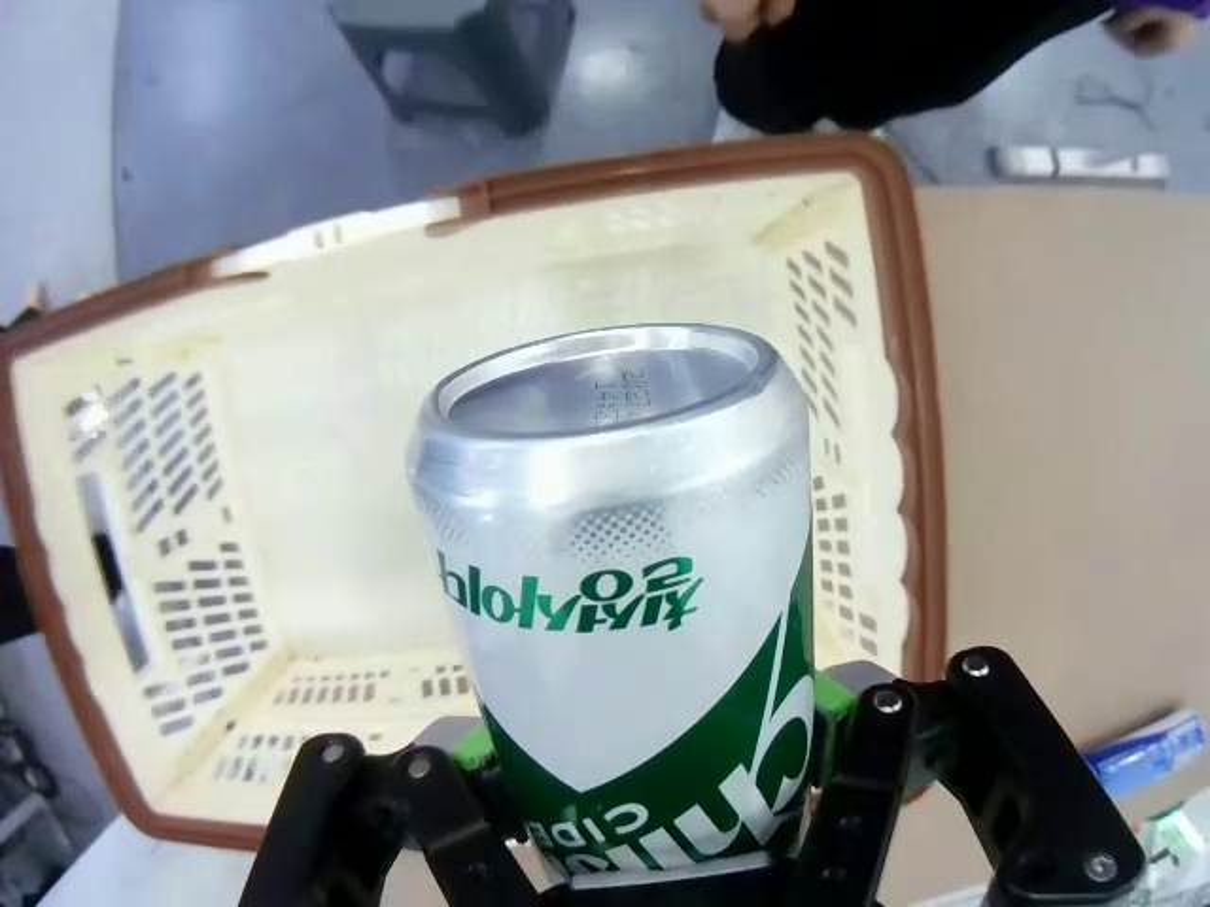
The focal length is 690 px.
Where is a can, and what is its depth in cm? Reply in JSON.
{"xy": [611, 480], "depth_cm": 7.7}
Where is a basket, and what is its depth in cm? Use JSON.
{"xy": [229, 575], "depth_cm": 39.8}
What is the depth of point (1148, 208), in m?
0.363
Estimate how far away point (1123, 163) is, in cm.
117.3
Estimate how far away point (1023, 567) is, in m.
0.420
